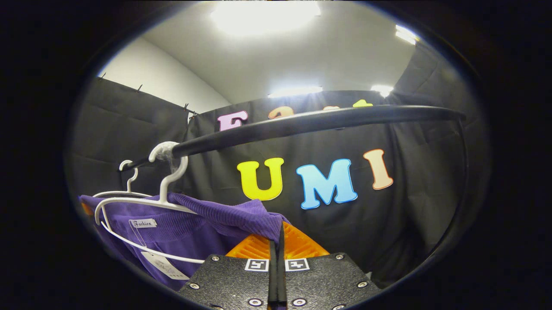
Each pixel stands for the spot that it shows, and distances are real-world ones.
how far the point at column 244, row 225 from the point at column 247, row 170
Answer:
0.891 m
Does the camera see the point at column 202, row 189 at a greater distance than the point at column 324, row 234?
Answer:
yes
What's the straight distance from the point at column 202, row 189 over to the point at column 160, row 154?
Answer:
0.922 m
Check whether the point at column 255, row 158 lies at a greater depth than the point at column 244, row 225.
Answer:
yes
Find the real distance, not the image one, between the point at column 226, row 199 and the point at column 324, row 234.
Answer:
0.725 m
Does the point at column 247, row 170 fall at a range of less than 2 m from the camera?
Answer:
yes
